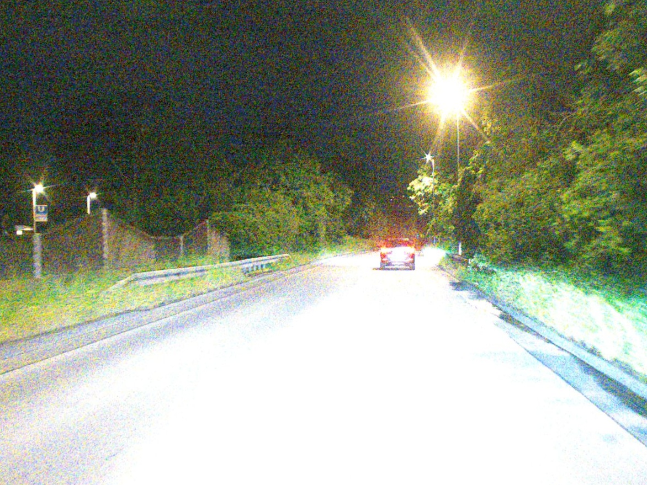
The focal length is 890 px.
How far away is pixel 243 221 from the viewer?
128 feet

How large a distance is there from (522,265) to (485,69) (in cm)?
1979

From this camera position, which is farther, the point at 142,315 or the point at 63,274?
the point at 63,274

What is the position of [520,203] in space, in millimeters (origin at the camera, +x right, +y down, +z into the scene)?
(4293, -813, 19127)

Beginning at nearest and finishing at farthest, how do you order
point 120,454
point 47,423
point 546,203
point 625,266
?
point 120,454
point 47,423
point 625,266
point 546,203

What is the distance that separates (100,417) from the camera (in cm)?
809

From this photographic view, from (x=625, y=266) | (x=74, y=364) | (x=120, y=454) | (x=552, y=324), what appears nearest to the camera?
(x=120, y=454)

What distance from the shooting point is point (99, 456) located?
6634 mm

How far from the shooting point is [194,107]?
51.0 meters

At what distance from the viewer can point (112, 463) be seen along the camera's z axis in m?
6.42

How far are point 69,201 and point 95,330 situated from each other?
2635 inches

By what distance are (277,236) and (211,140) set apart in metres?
10.5

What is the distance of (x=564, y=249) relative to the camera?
17.6 meters

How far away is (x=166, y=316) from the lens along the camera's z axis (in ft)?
61.6

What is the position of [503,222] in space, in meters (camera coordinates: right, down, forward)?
(3.77, -0.41, 18.42)

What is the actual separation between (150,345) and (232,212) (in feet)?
91.7

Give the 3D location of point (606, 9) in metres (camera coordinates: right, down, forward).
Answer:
(2.93, -2.31, 9.02)

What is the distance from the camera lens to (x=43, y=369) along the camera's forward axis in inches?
441

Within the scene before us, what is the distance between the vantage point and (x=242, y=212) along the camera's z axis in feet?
138

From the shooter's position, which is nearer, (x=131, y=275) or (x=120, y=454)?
(x=120, y=454)

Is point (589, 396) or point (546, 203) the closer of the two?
point (589, 396)

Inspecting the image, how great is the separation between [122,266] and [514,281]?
9.97 metres

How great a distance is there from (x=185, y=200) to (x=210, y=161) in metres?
4.85
